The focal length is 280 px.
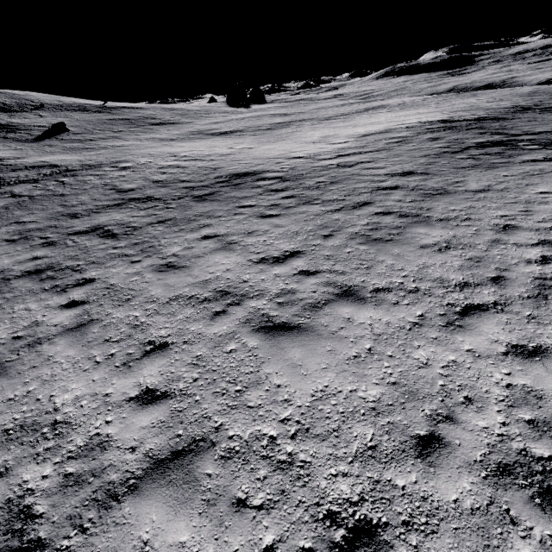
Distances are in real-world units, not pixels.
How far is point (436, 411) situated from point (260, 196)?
10.4m

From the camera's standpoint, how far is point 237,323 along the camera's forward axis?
5.52 metres

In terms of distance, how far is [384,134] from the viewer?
68.6 feet

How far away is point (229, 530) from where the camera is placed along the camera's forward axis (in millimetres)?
2883

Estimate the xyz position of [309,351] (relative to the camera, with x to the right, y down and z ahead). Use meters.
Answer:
(0.57, 1.28, 4.70)

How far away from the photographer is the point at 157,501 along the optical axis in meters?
3.17

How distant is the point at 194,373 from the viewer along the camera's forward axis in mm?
4621

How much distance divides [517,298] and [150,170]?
65.8 ft

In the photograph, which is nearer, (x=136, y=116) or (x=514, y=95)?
(x=514, y=95)

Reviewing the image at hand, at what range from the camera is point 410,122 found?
24.7 m

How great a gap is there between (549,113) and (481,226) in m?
25.5

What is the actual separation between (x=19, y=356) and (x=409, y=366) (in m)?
7.26

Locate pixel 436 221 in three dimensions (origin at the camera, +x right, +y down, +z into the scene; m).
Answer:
(4.75, -1.62, 8.15)

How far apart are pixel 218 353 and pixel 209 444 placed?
5.08 ft

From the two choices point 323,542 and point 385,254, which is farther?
point 385,254

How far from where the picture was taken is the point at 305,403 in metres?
3.94

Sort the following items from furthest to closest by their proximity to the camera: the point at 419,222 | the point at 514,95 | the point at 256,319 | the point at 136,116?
the point at 136,116 > the point at 514,95 > the point at 419,222 > the point at 256,319

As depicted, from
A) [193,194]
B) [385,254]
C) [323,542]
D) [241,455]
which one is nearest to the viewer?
[323,542]

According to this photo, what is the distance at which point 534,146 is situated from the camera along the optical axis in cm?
1445

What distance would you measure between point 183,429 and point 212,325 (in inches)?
80.9

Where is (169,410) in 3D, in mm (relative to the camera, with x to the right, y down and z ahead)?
(-1581, 2004, 4098)

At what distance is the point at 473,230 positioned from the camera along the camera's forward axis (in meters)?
7.43

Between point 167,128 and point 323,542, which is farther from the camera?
point 167,128
